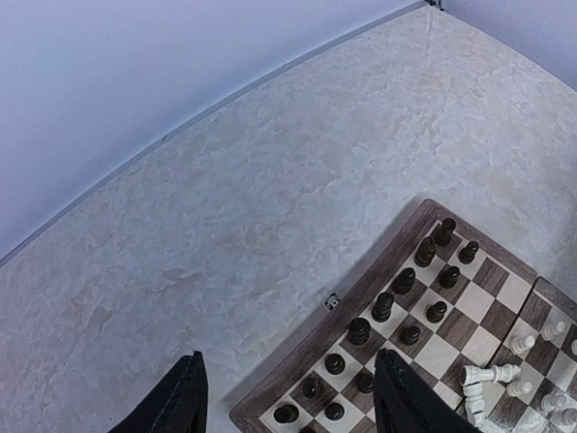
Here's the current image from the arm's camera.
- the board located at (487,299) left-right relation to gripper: right
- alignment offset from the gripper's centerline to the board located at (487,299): right 7.3in, down 4.4in
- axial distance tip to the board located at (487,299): 5.4in
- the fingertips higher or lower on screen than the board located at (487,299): lower
